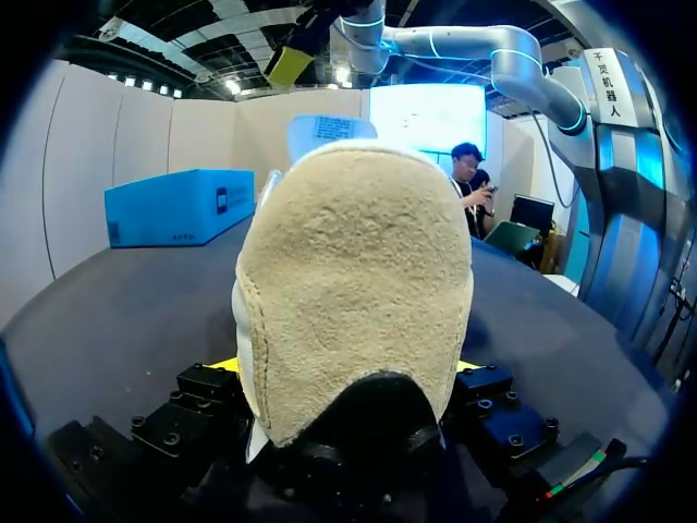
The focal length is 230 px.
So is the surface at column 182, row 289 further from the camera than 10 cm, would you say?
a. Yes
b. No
a

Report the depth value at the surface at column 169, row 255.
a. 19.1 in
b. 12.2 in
b

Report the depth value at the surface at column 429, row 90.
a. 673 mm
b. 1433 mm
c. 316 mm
b

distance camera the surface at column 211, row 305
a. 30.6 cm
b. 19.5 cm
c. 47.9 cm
b

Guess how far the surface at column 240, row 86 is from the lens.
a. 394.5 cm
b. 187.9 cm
a

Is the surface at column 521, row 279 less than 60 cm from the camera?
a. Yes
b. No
a

